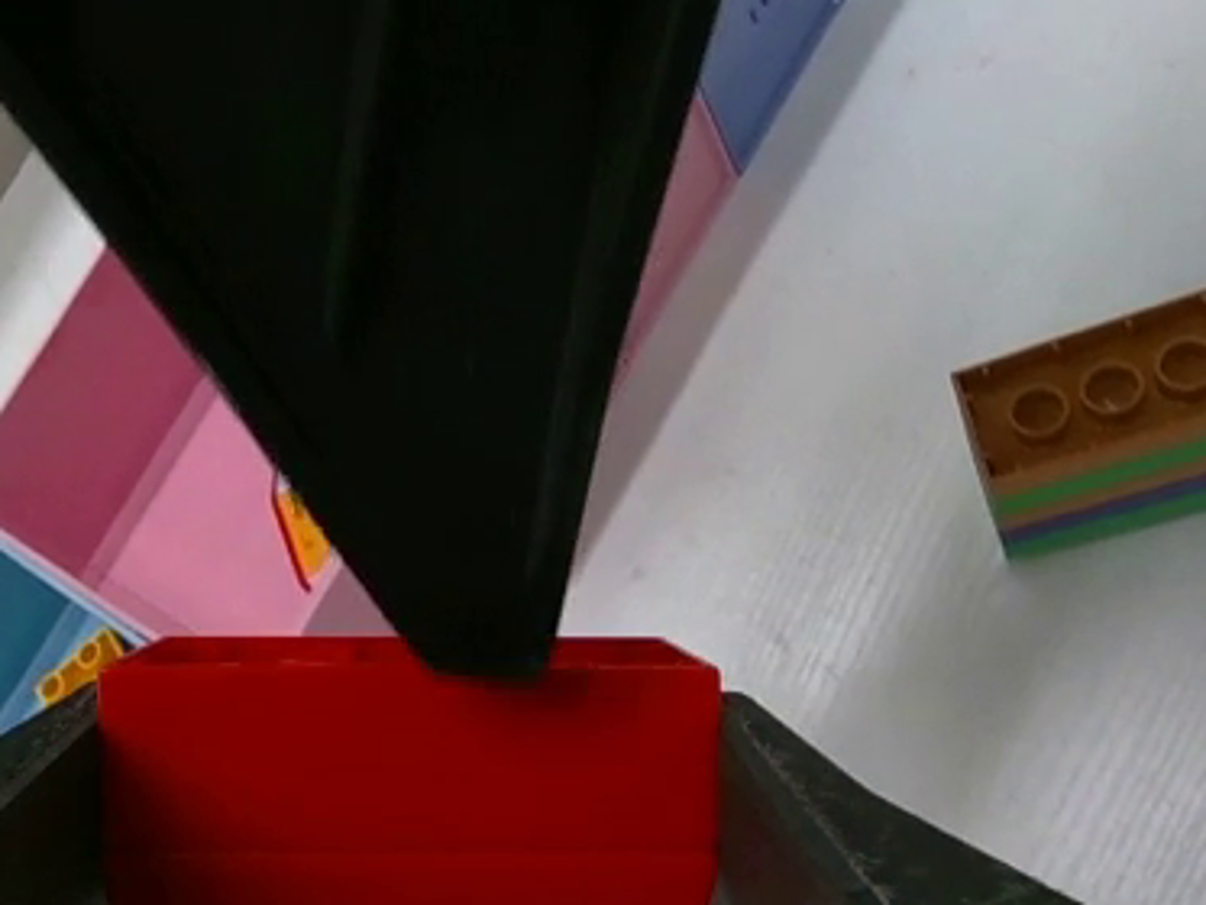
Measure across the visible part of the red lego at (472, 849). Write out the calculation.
True size ≈ 6.2 cm
Edges: (106, 846), (711, 852)
Size in the image = √((711 − 106)² + (852 − 846)²) = 605 px
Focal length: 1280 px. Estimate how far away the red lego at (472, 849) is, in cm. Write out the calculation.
Distance = focal length × true size ÷ size in the image = 1280 × 6.2 ÷ 605 = 13.1 cm
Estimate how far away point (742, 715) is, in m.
0.132
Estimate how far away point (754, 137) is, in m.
0.414
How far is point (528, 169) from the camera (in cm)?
10.3
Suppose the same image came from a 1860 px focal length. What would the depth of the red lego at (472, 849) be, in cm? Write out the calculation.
Distance = focal length × true size ÷ size in the image = 1860 × 6.2 ÷ 605 = 19.1 cm
